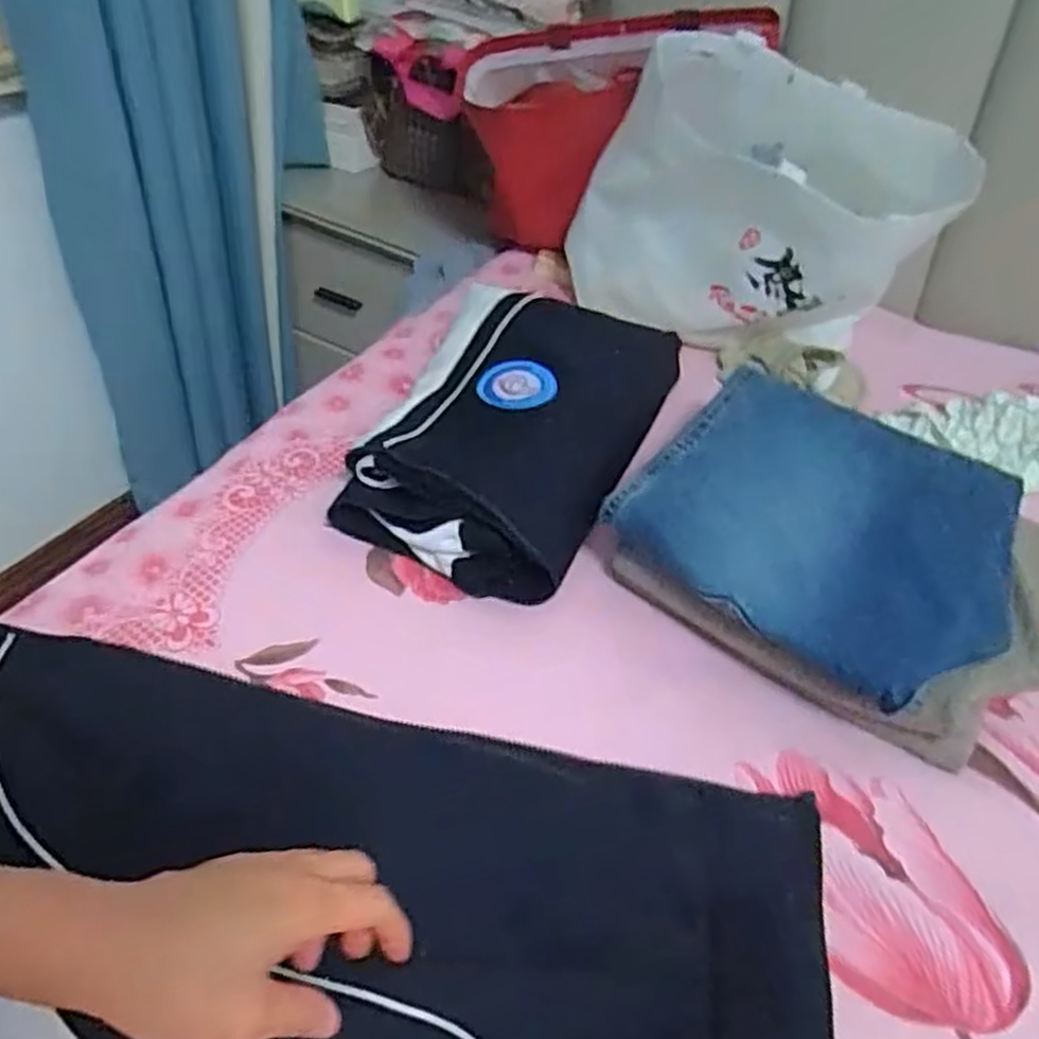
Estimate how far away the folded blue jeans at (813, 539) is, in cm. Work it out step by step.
Opposite edges: (675, 435), (1010, 643)
Real size ≈ 28.9 cm
Size in the image = sqrt((1010 - 675)^2 + (643 - 435)^2) = 394 px
Focal length ≈ 800 px
Depth = focal length * real size / size in the image = 800 * 28.9 / 394 = 58.7 cm
